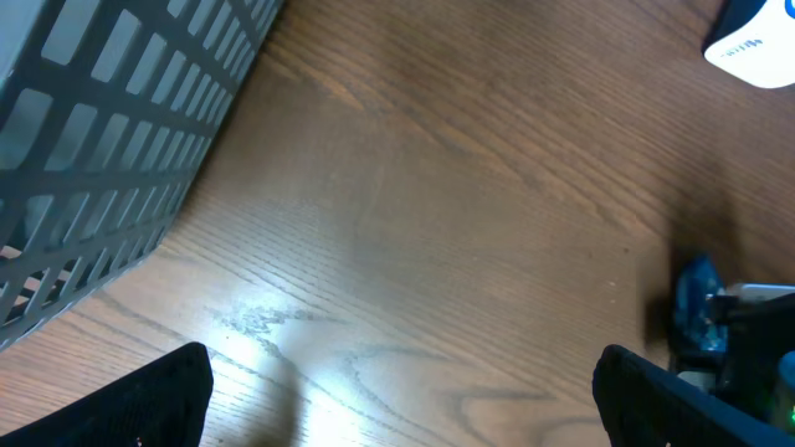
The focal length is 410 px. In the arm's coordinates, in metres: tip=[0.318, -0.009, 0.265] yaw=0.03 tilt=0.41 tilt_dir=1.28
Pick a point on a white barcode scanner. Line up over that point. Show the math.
White barcode scanner: at (752, 39)
Where the gripper would land: (358, 241)
Offset right in the picture: about 0.340 m
Offset up in the picture: about 0.182 m
Picture right, in the arm's axes = (cos(yaw), sin(yaw)) = (cos(0.03), sin(0.03)) = (1.000, 0.030)
Picture up, in the arm's axes = (-sin(yaw), cos(yaw)) = (-0.030, 1.000)
Move = offset right * picture right + offset up * picture up = 0.340 * (1.000, 0.030) + 0.182 * (-0.030, 1.000) = (0.335, 0.192) m
Target = tip + move = (0.318, -0.009) + (0.335, 0.192) = (0.653, 0.183) m
Length of the move = sqrt(0.335^2 + 0.192^2) = 0.386 m
Lined up before the move (within 0.02 m)? 0.386 >= 0.02, so no
